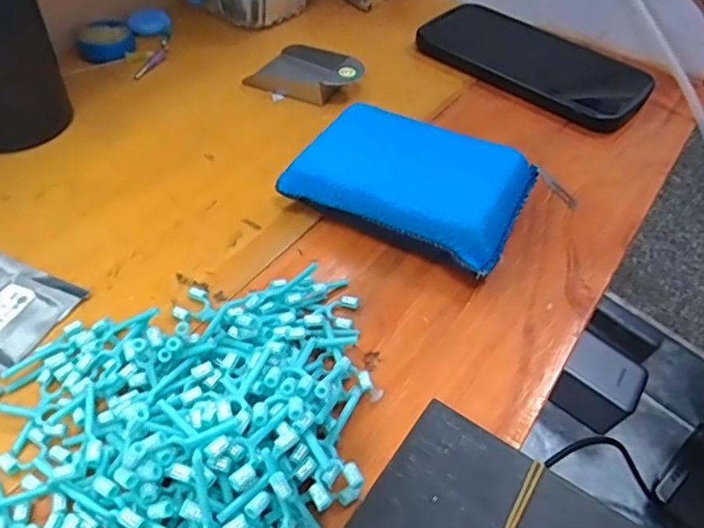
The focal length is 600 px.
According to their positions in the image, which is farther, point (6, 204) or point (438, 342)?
point (6, 204)

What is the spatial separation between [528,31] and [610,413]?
0.315 meters

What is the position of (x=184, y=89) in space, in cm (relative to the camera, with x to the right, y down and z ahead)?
(-11.0, -11.5, 39.3)

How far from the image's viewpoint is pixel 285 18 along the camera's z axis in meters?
0.458

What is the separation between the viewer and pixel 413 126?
320mm

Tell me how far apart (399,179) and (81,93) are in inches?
8.93

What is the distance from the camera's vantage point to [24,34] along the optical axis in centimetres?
31.9

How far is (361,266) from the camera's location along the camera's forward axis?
291 mm

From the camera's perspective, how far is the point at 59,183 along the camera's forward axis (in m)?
0.327

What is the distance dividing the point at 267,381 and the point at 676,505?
39.4cm

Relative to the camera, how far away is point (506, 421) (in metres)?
0.235

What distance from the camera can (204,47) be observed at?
42.7 centimetres

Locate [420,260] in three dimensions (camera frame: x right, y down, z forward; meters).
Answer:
(0.034, -0.002, 0.292)

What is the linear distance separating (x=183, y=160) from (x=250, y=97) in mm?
74

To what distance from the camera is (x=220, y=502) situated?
199mm

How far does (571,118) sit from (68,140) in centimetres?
30.7

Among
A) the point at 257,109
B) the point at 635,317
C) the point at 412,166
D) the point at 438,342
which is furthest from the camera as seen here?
the point at 635,317

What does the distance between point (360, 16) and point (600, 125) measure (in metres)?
0.211

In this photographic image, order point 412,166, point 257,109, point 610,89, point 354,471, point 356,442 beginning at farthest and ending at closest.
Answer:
point 610,89 > point 257,109 > point 412,166 > point 356,442 > point 354,471

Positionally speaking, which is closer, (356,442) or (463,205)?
(356,442)

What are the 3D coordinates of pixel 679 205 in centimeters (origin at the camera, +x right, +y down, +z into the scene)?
(89.3, -15.9, 158.3)

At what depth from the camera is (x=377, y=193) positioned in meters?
0.282

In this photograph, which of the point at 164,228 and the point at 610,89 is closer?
the point at 164,228
